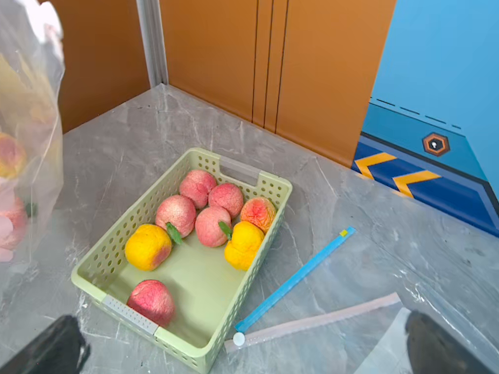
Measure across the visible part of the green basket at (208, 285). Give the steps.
Physical size ~ 30.3 cm
Edges: (135, 331), (228, 158)
Size in pixels = sqrt((228 - 135)**2 + (331 - 158)**2) = 196 px
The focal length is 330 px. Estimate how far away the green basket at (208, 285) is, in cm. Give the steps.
Distance = focal length * physical size / size in pixels = 330 * 30.3 / 196 = 51.0 cm
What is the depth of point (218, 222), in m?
0.523
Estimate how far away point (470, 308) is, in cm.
48.9
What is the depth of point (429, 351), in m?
0.084
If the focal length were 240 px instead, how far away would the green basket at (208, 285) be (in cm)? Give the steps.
Distance = focal length * physical size / size in pixels = 240 * 30.3 / 196 = 37.1 cm
